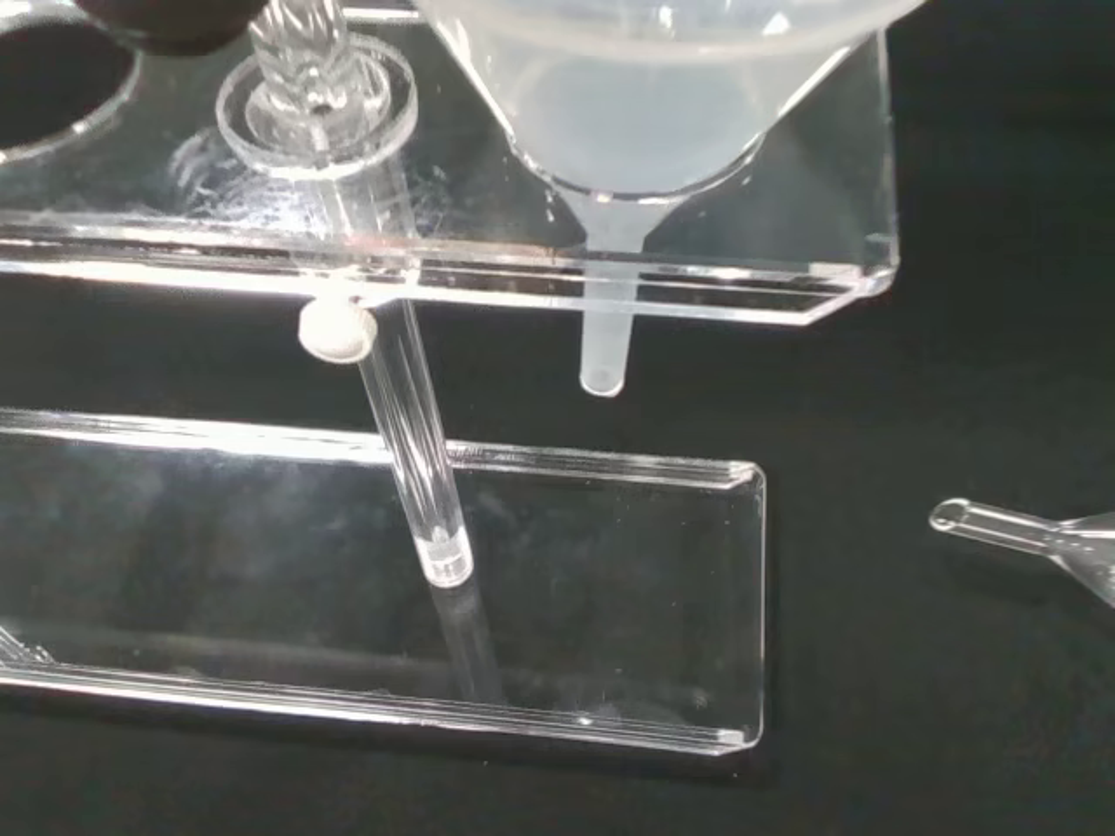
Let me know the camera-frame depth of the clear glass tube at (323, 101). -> 7.3 inches.
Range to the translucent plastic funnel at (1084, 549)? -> 12.9 inches.
